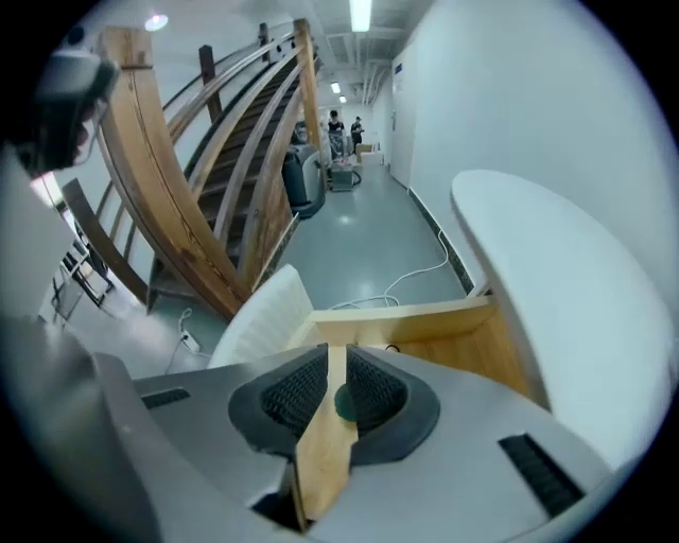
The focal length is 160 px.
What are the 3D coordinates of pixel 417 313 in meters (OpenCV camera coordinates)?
(0.102, 0.058, 0.192)

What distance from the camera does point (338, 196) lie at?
6.875 ft

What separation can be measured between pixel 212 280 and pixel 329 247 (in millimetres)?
951

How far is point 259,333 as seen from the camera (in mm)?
134

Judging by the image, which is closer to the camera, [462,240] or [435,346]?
[435,346]

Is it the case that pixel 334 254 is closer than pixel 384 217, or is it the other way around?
pixel 334 254

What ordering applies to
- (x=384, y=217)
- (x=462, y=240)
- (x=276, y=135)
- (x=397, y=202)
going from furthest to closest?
(x=397, y=202) > (x=384, y=217) > (x=276, y=135) > (x=462, y=240)

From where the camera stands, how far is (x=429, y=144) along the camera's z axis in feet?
4.119

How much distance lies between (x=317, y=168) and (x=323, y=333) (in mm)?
1838

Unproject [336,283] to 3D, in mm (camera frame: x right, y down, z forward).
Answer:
(-16, 100, 1056)

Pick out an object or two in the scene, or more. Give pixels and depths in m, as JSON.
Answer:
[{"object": "drawer", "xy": [414, 313], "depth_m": 0.193}]

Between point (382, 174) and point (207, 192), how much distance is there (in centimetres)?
293.0

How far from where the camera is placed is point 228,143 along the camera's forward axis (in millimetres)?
1176

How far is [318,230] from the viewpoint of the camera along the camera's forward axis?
60.18 inches

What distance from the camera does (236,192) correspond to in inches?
24.86

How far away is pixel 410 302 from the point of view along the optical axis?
897mm

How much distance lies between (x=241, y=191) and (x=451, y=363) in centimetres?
140.6

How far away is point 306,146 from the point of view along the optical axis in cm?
136.4
